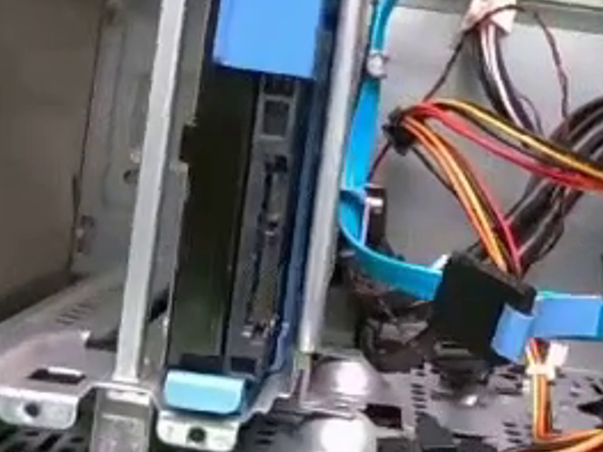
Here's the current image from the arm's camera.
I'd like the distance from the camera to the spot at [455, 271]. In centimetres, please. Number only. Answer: 15
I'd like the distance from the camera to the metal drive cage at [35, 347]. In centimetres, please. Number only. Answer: 23
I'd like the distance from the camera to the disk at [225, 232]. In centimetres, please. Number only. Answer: 20
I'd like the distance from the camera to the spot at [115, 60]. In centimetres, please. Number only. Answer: 35
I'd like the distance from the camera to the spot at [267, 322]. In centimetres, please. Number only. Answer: 21
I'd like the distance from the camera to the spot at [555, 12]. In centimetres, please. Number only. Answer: 33
